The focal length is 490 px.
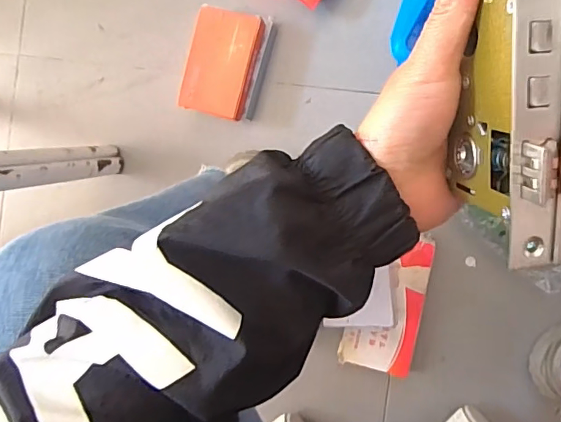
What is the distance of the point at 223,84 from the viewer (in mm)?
623

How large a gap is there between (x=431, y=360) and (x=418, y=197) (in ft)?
1.65

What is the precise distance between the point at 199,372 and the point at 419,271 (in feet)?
1.52

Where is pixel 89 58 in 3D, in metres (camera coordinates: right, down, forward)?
(-0.275, -0.222, 0.718)

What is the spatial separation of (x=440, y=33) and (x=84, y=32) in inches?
26.14

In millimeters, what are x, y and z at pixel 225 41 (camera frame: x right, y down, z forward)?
(-70, -216, 616)

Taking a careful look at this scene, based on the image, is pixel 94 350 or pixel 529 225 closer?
pixel 529 225

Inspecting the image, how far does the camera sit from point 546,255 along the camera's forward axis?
0.18 meters

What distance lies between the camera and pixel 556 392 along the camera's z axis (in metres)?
0.55

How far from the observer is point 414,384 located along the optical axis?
663 millimetres

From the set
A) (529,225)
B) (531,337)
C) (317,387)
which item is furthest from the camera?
(317,387)

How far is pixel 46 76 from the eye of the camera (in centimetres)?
73.5

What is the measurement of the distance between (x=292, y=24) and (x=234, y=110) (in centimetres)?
14.5

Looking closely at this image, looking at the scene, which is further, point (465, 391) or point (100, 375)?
point (465, 391)

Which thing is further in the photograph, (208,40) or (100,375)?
(208,40)

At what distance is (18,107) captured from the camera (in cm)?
75.3

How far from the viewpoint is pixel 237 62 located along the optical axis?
0.61m

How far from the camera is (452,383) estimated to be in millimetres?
657

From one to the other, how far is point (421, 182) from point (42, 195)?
0.66 meters

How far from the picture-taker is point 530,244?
0.589ft

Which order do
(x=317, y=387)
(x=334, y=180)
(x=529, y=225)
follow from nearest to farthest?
(x=529, y=225)
(x=334, y=180)
(x=317, y=387)

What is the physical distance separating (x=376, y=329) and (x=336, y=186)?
18.52 inches

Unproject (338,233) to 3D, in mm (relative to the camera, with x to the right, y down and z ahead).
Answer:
(24, 9, 200)
